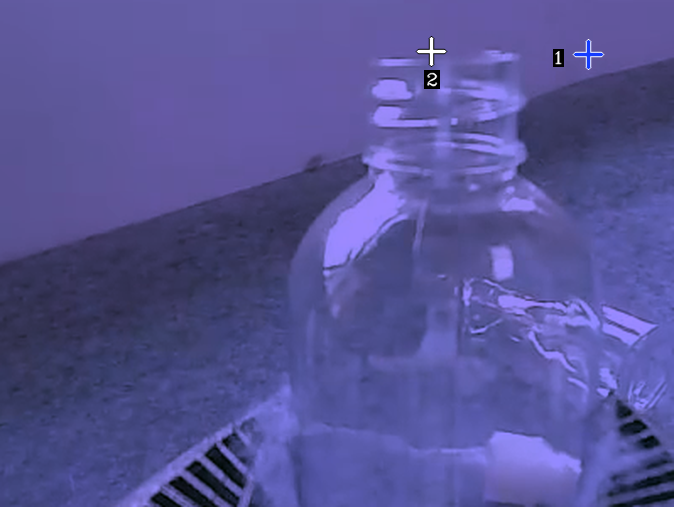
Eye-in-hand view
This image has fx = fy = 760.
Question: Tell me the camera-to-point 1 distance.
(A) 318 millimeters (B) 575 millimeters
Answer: (B) 575 millimeters

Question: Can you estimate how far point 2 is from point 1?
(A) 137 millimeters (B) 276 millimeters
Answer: (A) 137 millimeters

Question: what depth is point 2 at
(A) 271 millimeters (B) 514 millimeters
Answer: (B) 514 millimeters

